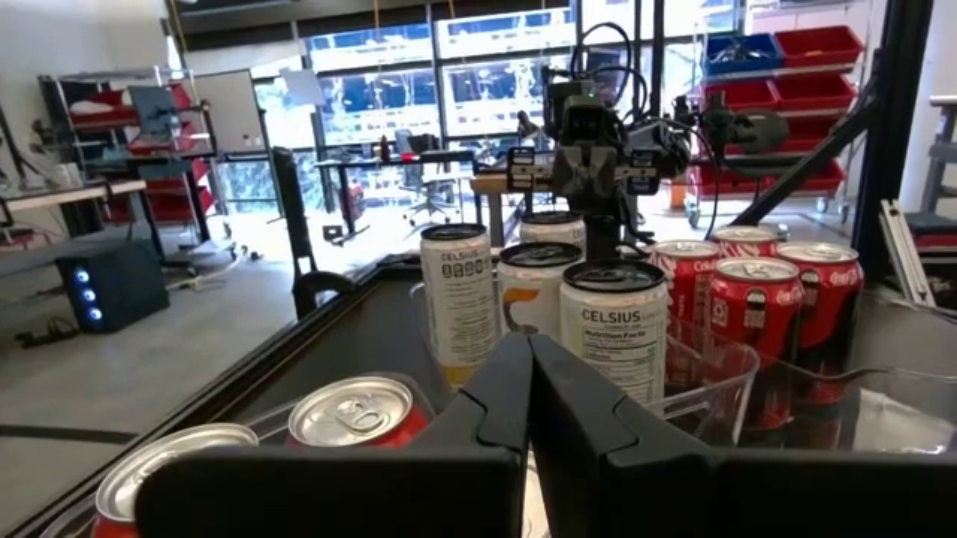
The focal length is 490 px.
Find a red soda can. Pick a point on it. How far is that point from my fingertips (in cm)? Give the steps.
Where the fingertips would meet: pixel (528, 356), depth ≈ 11.0 cm
Red soda can: pixel (361, 411), depth ≈ 24.3 cm
Forward = object depth - fingertip depth = 24.3 - 11.0 = 13.3 cm
Right of the fingertips ≈ -7.2 cm
Down from the fingertips ≈ 5.1 cm
Total distance = sqrt(forward^2 + right^2 + down^2) = sqrt(13.3^2 + (-7.2)^2 + 5.1^2) = 16.0 cm
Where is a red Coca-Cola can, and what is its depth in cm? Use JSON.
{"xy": [745, 241], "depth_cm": 43.1}
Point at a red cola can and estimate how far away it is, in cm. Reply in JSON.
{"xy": [755, 293], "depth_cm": 35.3}
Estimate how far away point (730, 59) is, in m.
2.502
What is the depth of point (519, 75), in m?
4.068
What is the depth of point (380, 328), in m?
0.634
